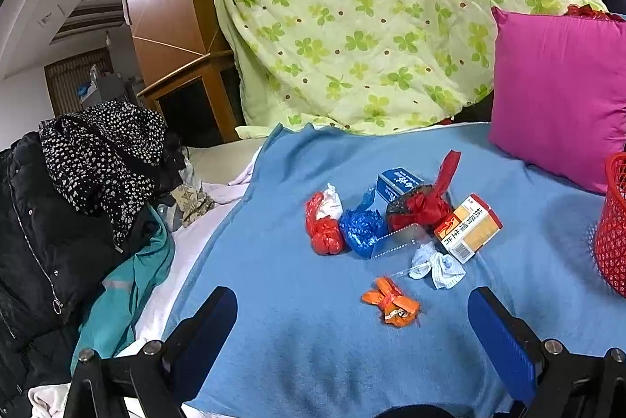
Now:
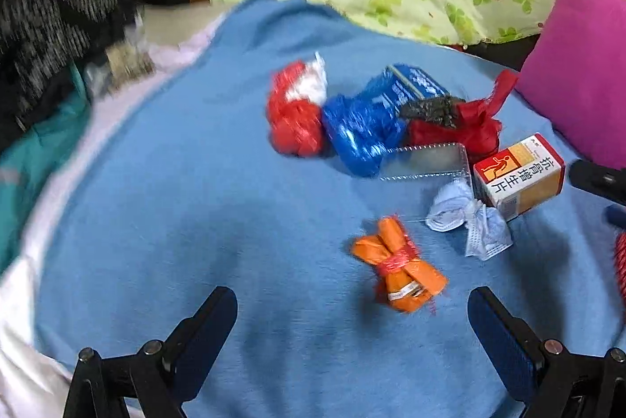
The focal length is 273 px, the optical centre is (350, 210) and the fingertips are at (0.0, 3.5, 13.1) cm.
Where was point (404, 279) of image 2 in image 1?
[393, 308]
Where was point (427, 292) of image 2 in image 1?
[408, 313]
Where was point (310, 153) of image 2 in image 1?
[336, 251]
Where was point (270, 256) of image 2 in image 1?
[318, 313]
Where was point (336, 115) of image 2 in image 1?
[345, 225]
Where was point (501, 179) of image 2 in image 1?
[449, 235]
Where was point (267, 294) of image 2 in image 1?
[319, 332]
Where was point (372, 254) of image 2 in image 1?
[374, 298]
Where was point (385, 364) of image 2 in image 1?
[391, 359]
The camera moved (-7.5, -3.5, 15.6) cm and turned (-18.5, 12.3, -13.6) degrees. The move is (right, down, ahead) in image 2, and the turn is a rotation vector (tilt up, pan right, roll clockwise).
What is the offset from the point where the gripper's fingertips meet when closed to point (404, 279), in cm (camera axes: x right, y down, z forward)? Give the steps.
In image 1: (393, 308)
Lens distortion: small
Corrected for the turn = (393, 308) rotated by (18.5, -12.3, 13.6) degrees = (321, 216)
Disparity in x = 321 - 404 = -83 px
Pixels from centre = 321 - 350 = -29 px
Depth = (focal length * move right - pixels from centre * move ahead) / disparity = (273 * (-7.5) - (-29) * 15.6) / (-83) = (-2047.5 - (-452.4)) / (-83) = -1595.1 / (-83) = 19.2 cm
Right of the camera ~ 4.0 cm
Down from the camera ~ 5.1 cm
Offset = (right, down, depth) - fingertips = (4.0, 5.1, 19.2) - (0.0, 3.5, 13.1) = (4.0, 1.6, 6.1) cm
Is that point where the fingertips would close? no
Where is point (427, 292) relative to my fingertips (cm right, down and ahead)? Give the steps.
In image 1: (408, 313)
Lens distortion: small
Corrected for the turn = (408, 313) rotated by (18.5, -12.3, 13.6) degrees = (333, 223)
Disparity in x = 333 - 427 = -94 px
Pixels from centre = 333 - 350 = -17 px
Depth = (focal length * move right - pixels from centre * move ahead) / disparity = (273 * (-7.5) - (-17) * 15.6) / (-94) = (-2047.5 - (-265.2)) / (-94) = -1782.3 / (-94) = 19.0 cm
Right of the camera ~ 5.6 cm
Down from the camera ~ 6.0 cm
Offset = (right, down, depth) - fingertips = (5.6, 6.0, 19.0) - (0.0, 3.5, 13.1) = (5.6, 2.5, 5.9) cm
Is that point where the fingertips would close? no
